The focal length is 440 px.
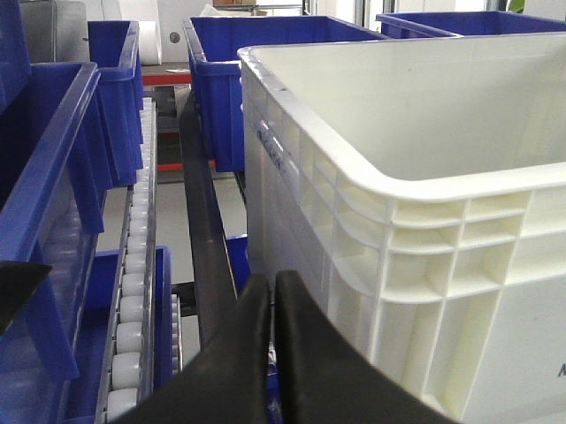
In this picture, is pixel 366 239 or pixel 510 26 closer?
pixel 366 239

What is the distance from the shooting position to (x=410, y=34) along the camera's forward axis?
91.5 cm

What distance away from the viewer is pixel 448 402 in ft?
0.75

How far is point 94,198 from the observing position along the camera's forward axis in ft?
1.54

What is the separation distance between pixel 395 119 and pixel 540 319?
0.906ft

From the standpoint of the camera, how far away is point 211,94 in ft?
2.01

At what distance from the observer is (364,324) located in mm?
202

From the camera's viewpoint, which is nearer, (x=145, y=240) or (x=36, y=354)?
(x=36, y=354)

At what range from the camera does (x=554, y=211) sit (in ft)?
0.59

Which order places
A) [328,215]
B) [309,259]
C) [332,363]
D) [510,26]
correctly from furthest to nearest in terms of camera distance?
1. [510,26]
2. [309,259]
3. [328,215]
4. [332,363]

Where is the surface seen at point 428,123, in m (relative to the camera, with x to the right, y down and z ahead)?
(0.168, -0.074, 0.468)

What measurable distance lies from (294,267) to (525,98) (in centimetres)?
36.1

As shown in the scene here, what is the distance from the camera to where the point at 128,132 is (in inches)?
23.75

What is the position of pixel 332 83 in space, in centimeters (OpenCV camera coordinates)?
(6.0, -10.5, 42.3)

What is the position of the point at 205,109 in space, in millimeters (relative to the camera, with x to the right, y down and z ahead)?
(-95, -121, 636)

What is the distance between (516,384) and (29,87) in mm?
534

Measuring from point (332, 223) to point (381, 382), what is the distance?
13.5 centimetres

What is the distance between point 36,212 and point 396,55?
340mm

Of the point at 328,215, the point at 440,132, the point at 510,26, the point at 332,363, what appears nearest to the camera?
the point at 332,363

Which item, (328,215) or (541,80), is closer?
(328,215)

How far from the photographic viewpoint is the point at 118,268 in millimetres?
487

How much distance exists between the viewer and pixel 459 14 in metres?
1.09

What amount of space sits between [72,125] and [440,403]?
1.112 ft
